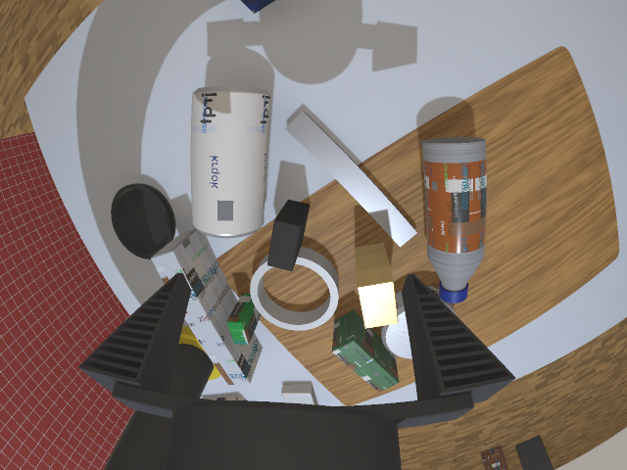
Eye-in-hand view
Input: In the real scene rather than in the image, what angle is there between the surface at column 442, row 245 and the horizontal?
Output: About 46 degrees.
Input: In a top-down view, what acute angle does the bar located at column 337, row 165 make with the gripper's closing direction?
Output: About 45 degrees.
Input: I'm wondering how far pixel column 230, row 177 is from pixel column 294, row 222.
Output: About 61 millimetres.
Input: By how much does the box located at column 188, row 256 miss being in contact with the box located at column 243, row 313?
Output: About 5 millimetres.
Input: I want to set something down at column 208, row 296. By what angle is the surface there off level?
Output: About 90 degrees.
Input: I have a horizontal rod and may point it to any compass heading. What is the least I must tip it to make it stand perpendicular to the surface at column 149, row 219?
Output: About 90 degrees.
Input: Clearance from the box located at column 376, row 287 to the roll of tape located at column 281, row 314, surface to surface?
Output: About 23 millimetres.
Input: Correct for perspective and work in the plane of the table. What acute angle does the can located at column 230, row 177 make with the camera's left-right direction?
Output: About 85 degrees.
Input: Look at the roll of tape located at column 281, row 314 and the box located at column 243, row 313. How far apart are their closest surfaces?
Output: About 5 millimetres.
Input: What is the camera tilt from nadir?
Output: About 23 degrees.
